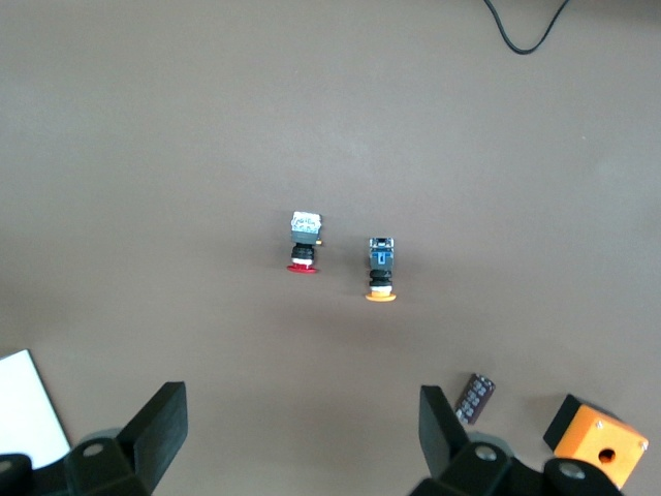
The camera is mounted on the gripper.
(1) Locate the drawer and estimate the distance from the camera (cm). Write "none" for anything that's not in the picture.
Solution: none
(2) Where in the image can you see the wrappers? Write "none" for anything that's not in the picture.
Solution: none
